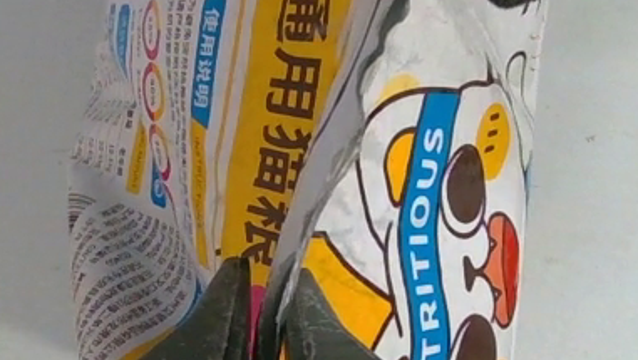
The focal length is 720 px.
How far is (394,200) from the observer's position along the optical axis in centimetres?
18.0

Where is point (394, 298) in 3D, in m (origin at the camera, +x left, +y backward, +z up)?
(-0.018, -0.179, -0.029)

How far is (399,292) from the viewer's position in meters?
0.180

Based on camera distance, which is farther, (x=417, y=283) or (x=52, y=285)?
(x=52, y=285)

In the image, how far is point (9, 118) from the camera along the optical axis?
0.396m

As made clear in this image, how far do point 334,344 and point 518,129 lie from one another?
14.4 centimetres

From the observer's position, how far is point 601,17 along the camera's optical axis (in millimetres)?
376

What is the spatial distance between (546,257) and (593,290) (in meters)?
0.029

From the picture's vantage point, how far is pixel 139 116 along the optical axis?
22.3 cm

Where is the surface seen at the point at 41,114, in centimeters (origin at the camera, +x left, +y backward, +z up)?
(15.6, -39.5, 3.6)

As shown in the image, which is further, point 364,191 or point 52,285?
point 52,285

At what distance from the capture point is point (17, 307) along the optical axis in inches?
15.65

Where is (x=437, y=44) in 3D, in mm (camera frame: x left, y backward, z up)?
(-31, -192, 35)

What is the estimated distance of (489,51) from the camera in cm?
21.3

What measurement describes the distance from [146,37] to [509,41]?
0.112m

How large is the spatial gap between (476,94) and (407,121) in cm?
3.4

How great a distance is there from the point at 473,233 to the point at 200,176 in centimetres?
7.7

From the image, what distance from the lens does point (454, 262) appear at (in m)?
0.195

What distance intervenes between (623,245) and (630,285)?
0.069 feet

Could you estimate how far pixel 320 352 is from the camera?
96mm
